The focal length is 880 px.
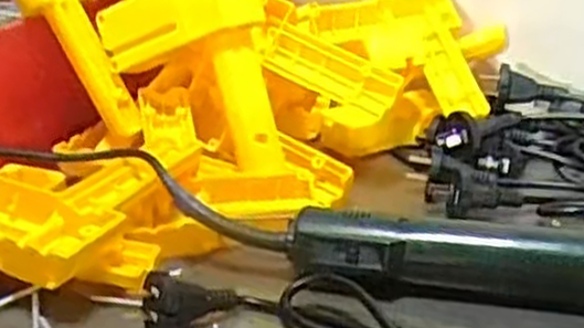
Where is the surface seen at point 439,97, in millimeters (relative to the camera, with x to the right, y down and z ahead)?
(109, -48, 643)

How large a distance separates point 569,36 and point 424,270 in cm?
34.8

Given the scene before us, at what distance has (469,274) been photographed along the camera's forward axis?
0.47 meters

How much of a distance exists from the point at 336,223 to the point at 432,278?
6.1cm

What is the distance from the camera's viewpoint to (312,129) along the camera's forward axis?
0.68 m

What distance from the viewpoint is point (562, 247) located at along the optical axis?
18.10 inches

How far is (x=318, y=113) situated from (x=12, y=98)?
0.22 m

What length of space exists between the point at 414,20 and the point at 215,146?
0.658ft

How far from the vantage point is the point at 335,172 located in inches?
22.71

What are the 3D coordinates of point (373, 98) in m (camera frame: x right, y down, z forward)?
(0.054, -0.043, 0.583)

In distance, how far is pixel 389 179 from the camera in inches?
24.49

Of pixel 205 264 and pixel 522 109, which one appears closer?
pixel 205 264

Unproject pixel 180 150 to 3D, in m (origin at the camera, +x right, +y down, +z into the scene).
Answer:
(-0.069, -0.008, 0.557)

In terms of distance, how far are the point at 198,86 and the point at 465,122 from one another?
0.19 meters

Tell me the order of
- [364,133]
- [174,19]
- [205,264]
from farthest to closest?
[364,133], [174,19], [205,264]

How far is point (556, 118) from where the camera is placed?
2.048 feet

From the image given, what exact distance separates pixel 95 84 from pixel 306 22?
0.19 metres

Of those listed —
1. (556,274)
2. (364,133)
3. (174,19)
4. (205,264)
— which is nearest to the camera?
(556,274)

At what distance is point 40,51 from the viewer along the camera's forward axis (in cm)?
58.8

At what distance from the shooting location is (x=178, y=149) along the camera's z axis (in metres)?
0.56

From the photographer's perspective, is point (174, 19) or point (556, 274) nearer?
point (556, 274)

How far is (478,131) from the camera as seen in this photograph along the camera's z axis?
1.962 feet

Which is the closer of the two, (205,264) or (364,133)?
(205,264)
